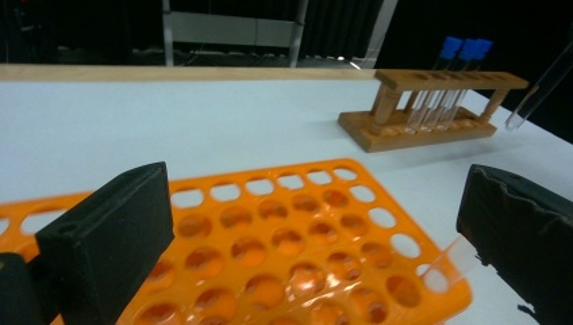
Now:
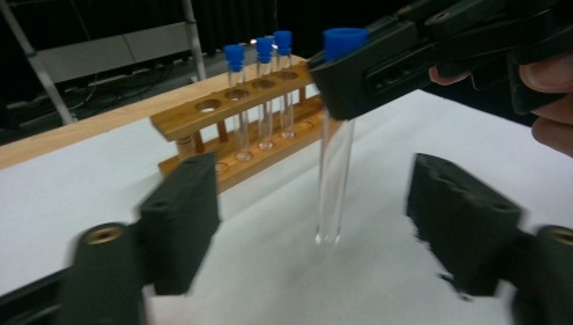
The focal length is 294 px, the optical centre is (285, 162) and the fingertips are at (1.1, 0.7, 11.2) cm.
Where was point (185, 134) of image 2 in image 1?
[401, 90]
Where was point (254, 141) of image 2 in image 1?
[421, 122]
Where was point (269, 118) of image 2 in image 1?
[439, 109]
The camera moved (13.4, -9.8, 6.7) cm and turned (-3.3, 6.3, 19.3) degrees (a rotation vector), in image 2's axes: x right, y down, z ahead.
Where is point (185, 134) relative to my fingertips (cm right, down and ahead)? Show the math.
Match in image 1: (401, 90)
Lens distortion: small
With the camera's turn undone = (401, 90) rotated by (3.3, -6.3, -19.3) degrees = (335, 46)
Parallax in x = 335 - 185 = 150 px
Pixels from centre = 335 - 285 = 50 px
Depth = (focal length × move right - pixels from centre × move ahead) / parallax = (294 × 13.4 - 50 × 6.7) / 150 = (3939.6 - 335) / 150 = 3604.6 / 150 = 24.0 cm
Right of the camera = (x - centre x) × depth / focal length = (185 - 285) × 24.0 / 294 = -8.2 cm
Down from the camera = (y - centre y) × depth / focal length = (134 - 162) × 24.0 / 294 = -2.3 cm
From the fingertips = (right, down, depth) - fingertips = (-8.2, -2.3, 24.0) - (1.1, 0.7, 11.2) = (-9.3, -3.0, 12.8) cm
Between the fingers? no
